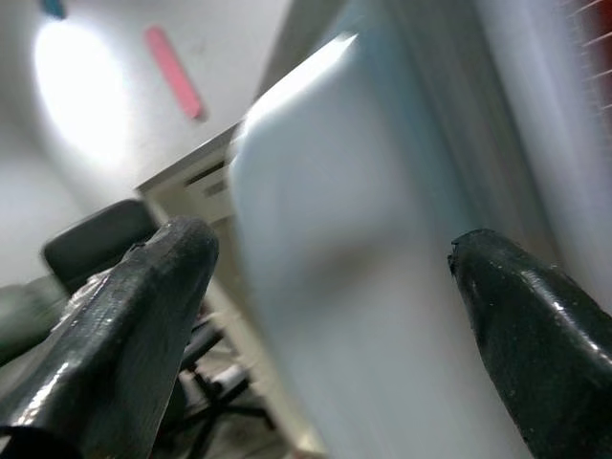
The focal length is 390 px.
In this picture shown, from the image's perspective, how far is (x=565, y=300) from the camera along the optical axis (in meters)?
0.064

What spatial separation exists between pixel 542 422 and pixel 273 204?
0.095 meters

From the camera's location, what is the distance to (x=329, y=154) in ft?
0.415

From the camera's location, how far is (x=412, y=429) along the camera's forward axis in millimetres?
152

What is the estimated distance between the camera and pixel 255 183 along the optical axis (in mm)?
133

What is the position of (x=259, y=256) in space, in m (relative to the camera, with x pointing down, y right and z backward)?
(0.011, -0.017, -0.140)

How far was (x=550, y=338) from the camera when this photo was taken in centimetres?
6.4

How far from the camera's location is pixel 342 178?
128 mm

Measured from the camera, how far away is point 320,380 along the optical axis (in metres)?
0.152

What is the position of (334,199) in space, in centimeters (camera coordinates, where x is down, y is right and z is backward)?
(-0.9, 1.0, -13.0)

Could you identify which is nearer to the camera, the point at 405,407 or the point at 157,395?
the point at 157,395

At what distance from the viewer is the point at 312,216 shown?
0.133 m

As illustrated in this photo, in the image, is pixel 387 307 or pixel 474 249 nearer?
pixel 474 249

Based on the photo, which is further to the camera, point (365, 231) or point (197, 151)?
point (197, 151)

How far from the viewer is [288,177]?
0.131 meters

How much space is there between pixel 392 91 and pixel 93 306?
0.098 meters

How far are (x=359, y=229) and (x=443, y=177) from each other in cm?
3.2

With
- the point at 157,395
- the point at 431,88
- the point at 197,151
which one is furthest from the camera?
the point at 197,151

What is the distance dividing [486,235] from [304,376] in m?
0.095

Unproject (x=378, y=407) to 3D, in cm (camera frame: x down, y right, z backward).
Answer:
(7.2, 2.9, -15.2)

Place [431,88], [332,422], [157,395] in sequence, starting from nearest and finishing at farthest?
[157,395] < [431,88] < [332,422]

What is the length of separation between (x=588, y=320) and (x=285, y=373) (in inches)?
4.56

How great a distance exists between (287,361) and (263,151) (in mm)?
82
